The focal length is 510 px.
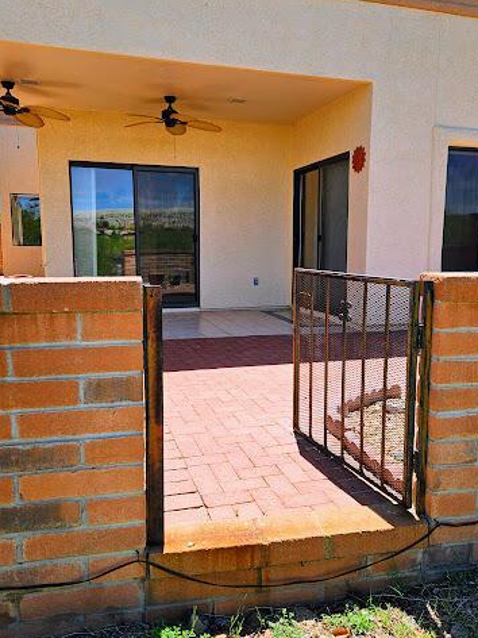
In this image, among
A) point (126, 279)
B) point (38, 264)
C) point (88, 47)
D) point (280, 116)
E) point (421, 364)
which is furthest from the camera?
point (38, 264)

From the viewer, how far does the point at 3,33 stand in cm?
452

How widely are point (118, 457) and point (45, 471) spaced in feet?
0.68

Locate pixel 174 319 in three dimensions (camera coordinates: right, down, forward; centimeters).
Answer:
(-92, 1, 725)

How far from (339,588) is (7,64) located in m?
5.65

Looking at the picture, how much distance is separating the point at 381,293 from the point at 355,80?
14.5 feet

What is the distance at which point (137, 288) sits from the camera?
146cm

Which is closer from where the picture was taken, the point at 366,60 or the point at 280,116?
the point at 366,60

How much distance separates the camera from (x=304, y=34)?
5318mm

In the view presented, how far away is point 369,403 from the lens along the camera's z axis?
8.60ft

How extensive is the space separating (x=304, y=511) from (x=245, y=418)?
45.9 inches

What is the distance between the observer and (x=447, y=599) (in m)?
1.74

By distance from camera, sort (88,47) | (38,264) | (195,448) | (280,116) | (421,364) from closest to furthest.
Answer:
(421,364) → (195,448) → (88,47) → (280,116) → (38,264)

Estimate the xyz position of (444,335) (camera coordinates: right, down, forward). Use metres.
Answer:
(0.70, 0.06, 1.71)

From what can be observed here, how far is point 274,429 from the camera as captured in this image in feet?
9.27

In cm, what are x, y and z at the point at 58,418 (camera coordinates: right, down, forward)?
(-52, 29, 147)

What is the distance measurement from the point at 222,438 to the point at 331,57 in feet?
14.9

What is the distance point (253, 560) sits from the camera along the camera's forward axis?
165cm

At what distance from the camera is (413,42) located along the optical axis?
221 inches

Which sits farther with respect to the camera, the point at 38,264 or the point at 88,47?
the point at 38,264

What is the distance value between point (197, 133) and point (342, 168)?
2.41m

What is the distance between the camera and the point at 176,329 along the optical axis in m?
6.39

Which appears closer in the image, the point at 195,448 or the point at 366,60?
the point at 195,448
